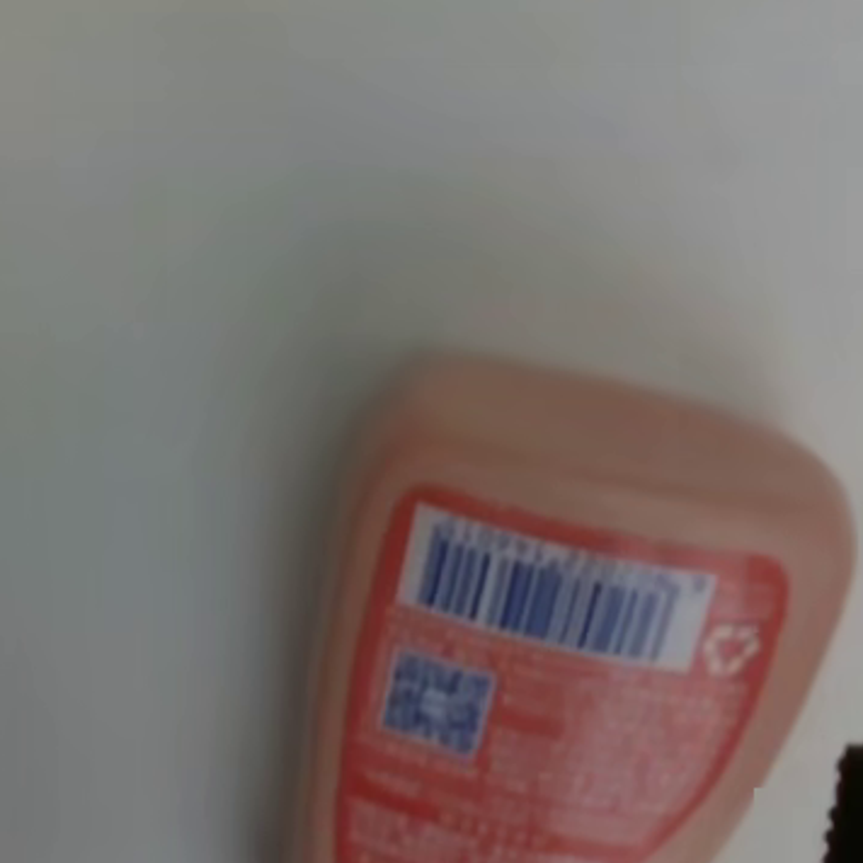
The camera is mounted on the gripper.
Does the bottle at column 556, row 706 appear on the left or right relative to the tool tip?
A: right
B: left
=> A: right
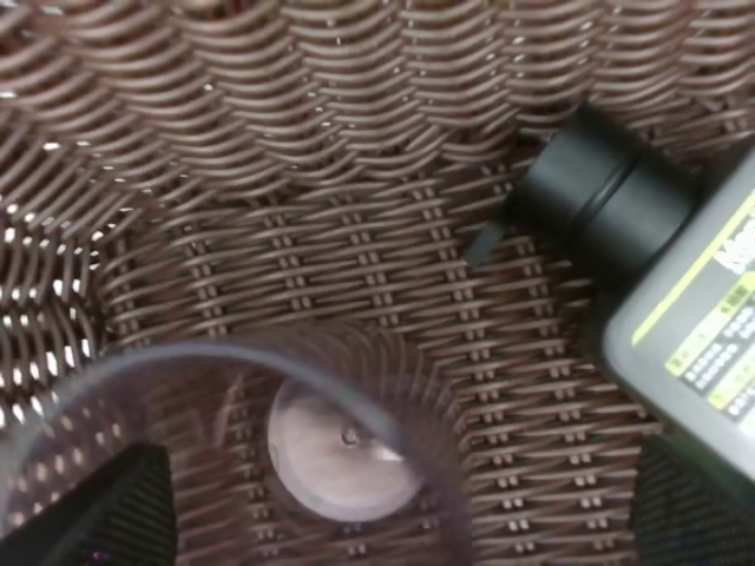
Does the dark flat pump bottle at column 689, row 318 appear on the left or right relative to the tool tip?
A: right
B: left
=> A: right
